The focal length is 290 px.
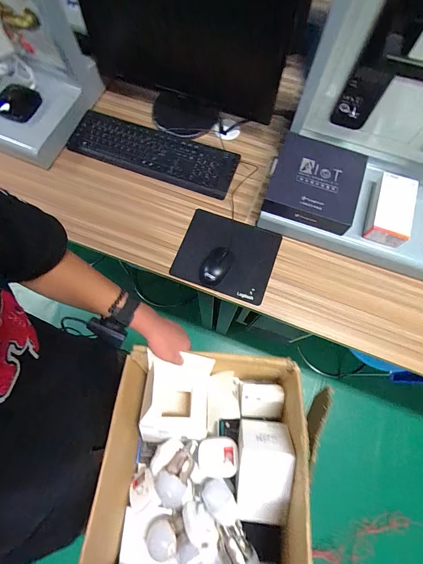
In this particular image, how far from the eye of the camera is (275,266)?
2.426 feet

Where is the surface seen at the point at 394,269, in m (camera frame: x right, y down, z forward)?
(0.455, -0.032, 0.730)

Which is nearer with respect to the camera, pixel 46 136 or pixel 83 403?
pixel 83 403

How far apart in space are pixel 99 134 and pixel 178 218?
1.135ft

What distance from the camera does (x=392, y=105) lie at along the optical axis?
24.63 inches

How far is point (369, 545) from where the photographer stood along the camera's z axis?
3.897 feet

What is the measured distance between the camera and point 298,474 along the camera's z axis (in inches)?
18.61

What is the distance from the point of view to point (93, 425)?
0.432 metres

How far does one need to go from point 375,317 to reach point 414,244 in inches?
7.70

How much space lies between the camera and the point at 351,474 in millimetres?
1348

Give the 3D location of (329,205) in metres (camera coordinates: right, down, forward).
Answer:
(0.268, -0.174, 0.663)

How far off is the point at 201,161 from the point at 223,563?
898 mm

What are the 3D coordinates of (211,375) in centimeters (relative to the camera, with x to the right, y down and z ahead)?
(0.1, 20.6, 64.6)

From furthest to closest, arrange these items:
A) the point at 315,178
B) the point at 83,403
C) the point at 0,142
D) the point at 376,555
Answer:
the point at 376,555, the point at 0,142, the point at 315,178, the point at 83,403

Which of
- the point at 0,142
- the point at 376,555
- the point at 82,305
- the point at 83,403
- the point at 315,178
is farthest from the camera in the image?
the point at 376,555

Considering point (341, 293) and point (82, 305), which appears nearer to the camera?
point (82, 305)

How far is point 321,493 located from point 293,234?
1.280 metres

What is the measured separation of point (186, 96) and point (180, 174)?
0.733 ft

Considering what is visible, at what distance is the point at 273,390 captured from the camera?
602mm

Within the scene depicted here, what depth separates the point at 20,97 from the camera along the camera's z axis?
2.694 ft

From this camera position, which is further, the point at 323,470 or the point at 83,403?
the point at 323,470

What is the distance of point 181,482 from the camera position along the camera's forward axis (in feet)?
1.785

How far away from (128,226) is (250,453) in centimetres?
58.8
